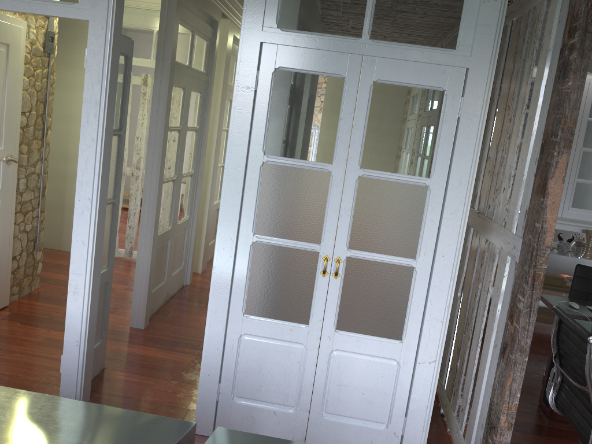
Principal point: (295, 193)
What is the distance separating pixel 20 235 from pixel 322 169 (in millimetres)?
2966

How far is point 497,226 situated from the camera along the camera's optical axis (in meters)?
2.89

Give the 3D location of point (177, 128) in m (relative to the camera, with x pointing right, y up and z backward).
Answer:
(-1.01, 0.56, -4.37)

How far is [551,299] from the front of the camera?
3.94 m

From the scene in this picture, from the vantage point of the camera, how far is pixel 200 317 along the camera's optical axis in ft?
14.9

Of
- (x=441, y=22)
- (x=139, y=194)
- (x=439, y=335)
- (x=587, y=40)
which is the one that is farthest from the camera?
(x=139, y=194)

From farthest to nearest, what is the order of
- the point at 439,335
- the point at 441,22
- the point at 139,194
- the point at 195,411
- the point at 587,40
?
the point at 139,194 > the point at 195,411 > the point at 439,335 > the point at 441,22 > the point at 587,40

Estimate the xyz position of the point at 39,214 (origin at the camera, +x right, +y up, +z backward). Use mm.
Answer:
(-2250, -188, -4492)

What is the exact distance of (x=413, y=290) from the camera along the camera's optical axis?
8.79 ft

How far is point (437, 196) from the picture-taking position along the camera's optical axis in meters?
2.61

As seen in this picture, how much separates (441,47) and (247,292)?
1.62m

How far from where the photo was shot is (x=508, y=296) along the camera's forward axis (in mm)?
2586

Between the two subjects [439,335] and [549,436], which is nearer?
[439,335]

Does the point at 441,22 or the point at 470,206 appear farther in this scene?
the point at 470,206

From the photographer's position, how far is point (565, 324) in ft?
8.80

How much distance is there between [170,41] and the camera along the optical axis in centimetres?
383

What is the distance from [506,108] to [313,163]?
52.3 inches

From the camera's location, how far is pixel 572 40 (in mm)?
2251

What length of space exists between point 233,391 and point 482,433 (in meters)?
1.34

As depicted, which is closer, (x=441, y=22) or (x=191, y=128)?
(x=441, y=22)

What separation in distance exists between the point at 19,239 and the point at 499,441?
3846mm

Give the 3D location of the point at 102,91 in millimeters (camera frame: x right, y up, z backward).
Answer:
(-1029, 543, -2714)

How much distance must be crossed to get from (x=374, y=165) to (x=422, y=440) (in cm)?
152
